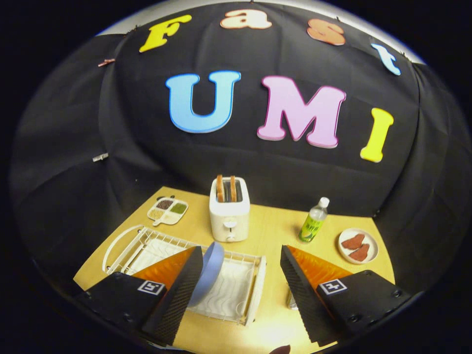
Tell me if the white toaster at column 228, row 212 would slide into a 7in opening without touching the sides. Yes
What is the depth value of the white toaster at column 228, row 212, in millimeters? 428
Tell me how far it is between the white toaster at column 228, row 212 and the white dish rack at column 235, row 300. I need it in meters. 0.281
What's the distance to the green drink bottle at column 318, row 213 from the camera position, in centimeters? 44.5
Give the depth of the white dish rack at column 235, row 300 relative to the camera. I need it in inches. 11.8
